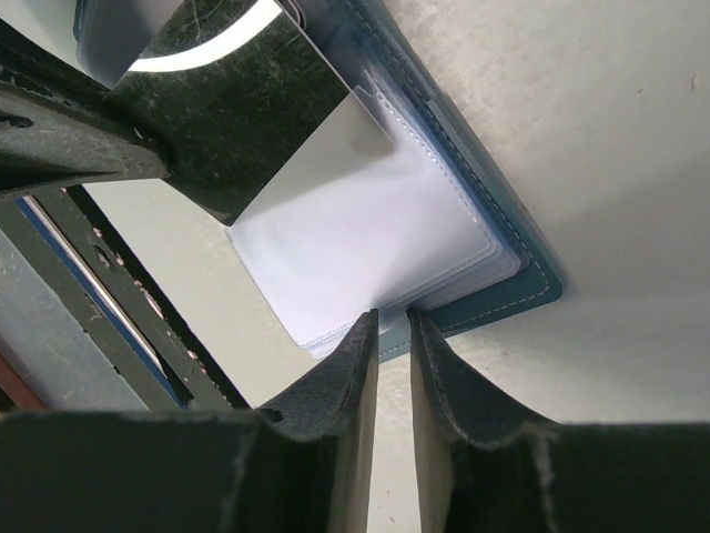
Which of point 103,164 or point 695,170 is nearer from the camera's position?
point 695,170

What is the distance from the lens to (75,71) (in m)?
0.141

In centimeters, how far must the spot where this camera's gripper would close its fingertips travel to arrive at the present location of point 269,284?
5.2

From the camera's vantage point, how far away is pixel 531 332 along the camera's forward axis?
5.10 inches

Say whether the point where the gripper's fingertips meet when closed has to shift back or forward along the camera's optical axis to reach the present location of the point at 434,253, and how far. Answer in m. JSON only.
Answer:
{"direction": "back", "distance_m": 0.022}

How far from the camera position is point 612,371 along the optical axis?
0.120m

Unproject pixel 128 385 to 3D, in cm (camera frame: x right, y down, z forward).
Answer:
(-16.5, 8.8, 36.6)

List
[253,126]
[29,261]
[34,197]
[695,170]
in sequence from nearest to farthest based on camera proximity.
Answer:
[695,170] < [253,126] < [34,197] < [29,261]

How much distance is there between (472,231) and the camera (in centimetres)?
11.8

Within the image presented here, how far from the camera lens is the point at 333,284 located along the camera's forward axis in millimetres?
155

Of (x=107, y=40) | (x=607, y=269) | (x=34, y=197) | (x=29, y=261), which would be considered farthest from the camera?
(x=29, y=261)

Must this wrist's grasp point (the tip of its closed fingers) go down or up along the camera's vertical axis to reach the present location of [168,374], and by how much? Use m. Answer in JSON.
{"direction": "down", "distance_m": 0.050}

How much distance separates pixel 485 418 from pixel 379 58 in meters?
0.083

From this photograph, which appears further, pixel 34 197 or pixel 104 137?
pixel 34 197

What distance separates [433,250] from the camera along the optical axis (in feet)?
0.417

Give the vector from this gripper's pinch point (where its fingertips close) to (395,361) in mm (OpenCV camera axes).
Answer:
(2, 17, 23)

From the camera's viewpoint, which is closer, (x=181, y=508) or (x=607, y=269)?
(x=181, y=508)

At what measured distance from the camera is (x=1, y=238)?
1.147 ft

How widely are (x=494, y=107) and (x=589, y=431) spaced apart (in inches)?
3.46

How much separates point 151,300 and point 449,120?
0.693 feet

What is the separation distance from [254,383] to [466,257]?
0.540 ft

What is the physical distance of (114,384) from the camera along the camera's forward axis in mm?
384

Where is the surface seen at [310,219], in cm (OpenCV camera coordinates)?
(-1.3, -1.4, 14.8)

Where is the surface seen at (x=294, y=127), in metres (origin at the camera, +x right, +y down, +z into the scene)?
(-0.016, -0.037, 0.129)

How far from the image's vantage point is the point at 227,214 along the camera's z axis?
0.541ft

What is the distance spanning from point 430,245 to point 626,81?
59mm

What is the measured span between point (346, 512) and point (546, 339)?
86 mm
